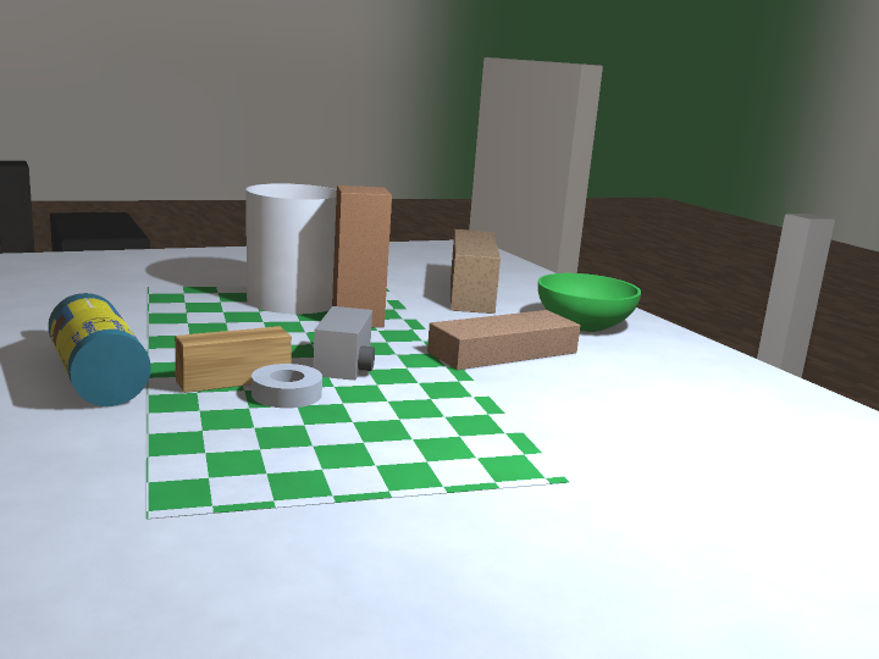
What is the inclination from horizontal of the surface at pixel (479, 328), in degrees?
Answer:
0 degrees
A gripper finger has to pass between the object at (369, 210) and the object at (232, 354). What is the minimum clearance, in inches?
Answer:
6.3 inches
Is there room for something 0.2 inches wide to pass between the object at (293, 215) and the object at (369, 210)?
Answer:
yes
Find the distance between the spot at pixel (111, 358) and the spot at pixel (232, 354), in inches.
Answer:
4.3 inches
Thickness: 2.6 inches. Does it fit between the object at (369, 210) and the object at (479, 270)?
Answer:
yes
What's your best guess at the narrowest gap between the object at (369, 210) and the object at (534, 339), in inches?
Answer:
3.7 inches
